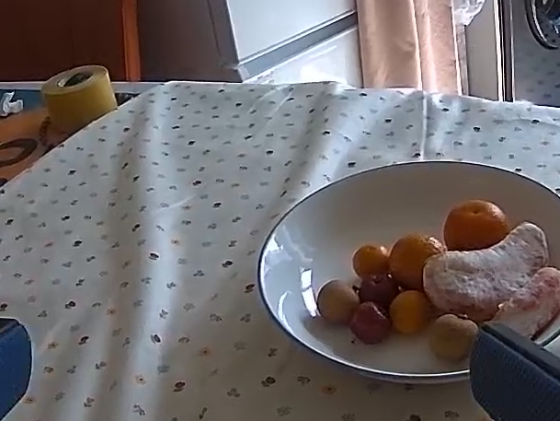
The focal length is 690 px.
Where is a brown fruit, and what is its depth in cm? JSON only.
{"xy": [408, 257], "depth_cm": 40.2}
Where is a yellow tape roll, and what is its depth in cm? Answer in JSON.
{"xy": [81, 95], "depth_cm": 74.7}
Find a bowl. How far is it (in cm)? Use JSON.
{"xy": [311, 244], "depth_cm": 46.0}
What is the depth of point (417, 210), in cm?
47.5
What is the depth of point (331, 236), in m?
0.468
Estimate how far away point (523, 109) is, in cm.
61.6
